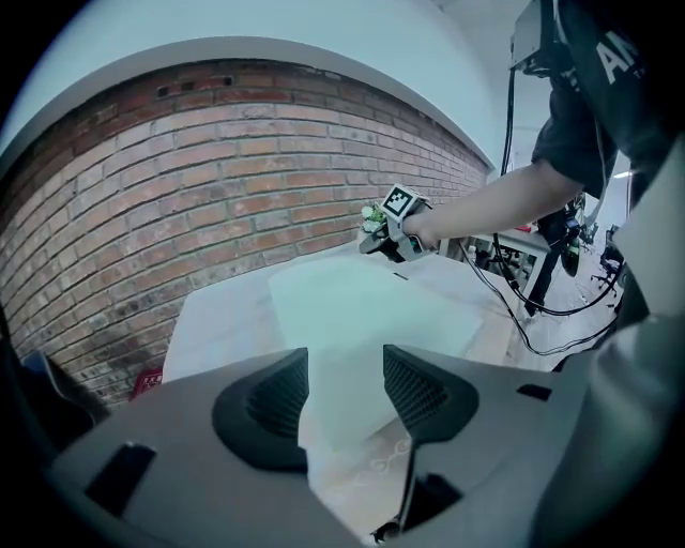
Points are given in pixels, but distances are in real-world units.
Euclidean the spot at (457, 273)–the spot at (385, 405): 41 centimetres.
the spot at (399, 125) camera depth: 63 centimetres.
depth at the spot at (289, 201): 50 centimetres.
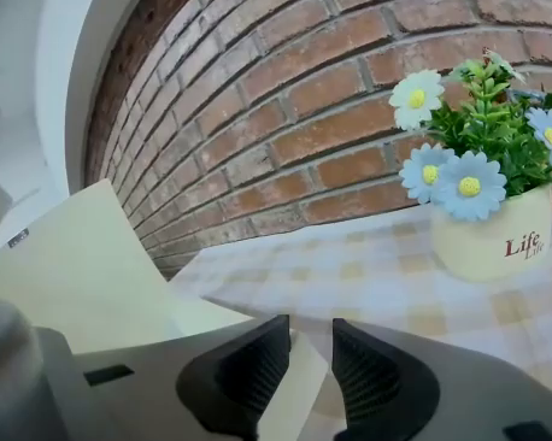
Euclidean the spot at (481, 182)–the spot at (342, 141): 22 centimetres.
the spot at (342, 141) camera depth: 24 centimetres.
depth at the spot at (222, 109): 31 centimetres.
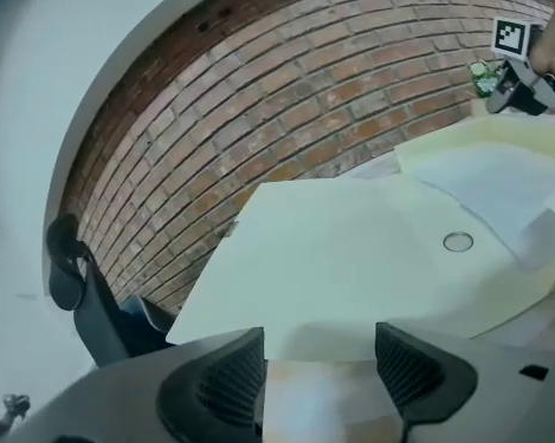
Euclidean the spot at (344, 144)–the spot at (445, 343): 53 centimetres.
the spot at (176, 220) camera depth: 64 centimetres.
depth at the spot at (445, 343): 4 centimetres.
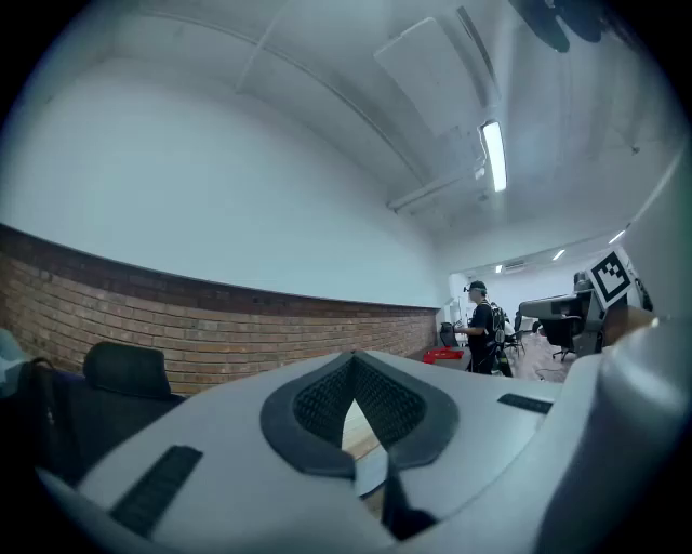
Euclidean the spot at (435, 159)–the spot at (436, 254): 206 centimetres.
the spot at (358, 162) camera depth: 183 centimetres.
depth at the spot at (433, 179): 226 centimetres.
